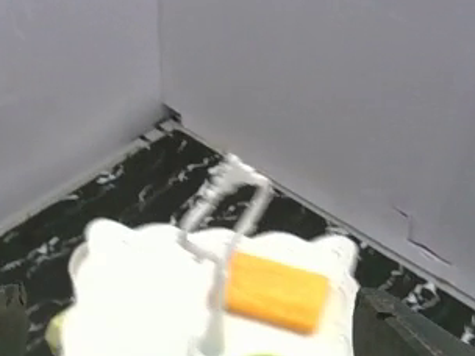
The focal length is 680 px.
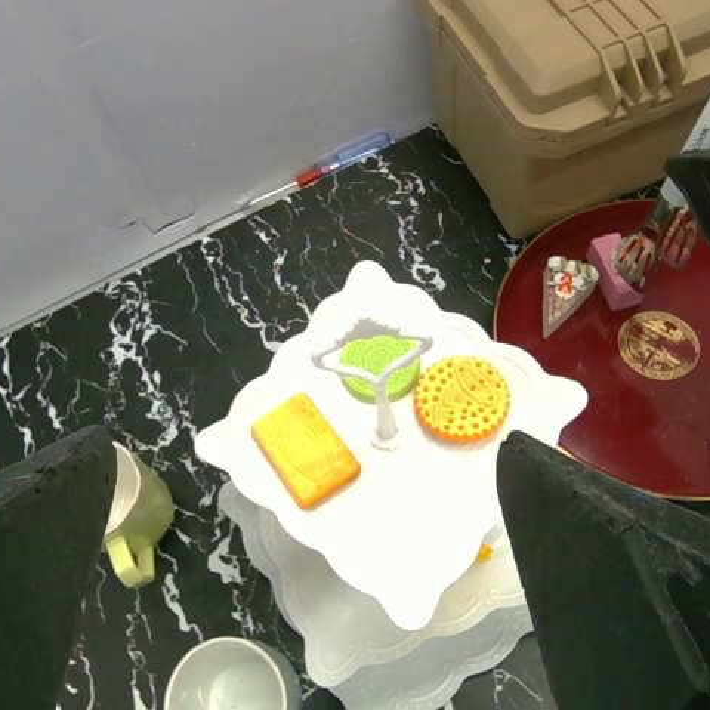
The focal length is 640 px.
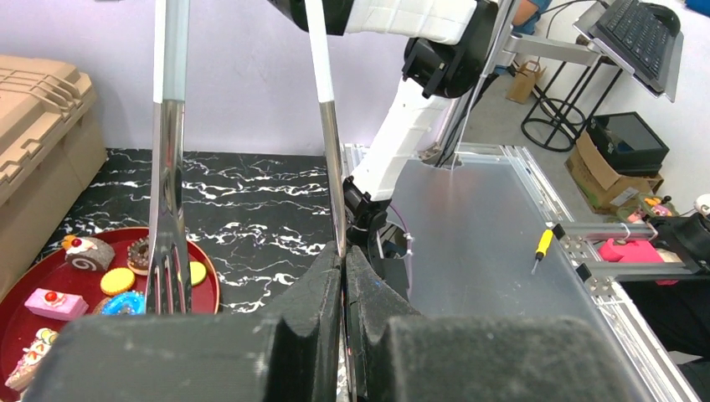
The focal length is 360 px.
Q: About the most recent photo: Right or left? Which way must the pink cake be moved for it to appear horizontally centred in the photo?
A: right
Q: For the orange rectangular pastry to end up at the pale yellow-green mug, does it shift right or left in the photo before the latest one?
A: left
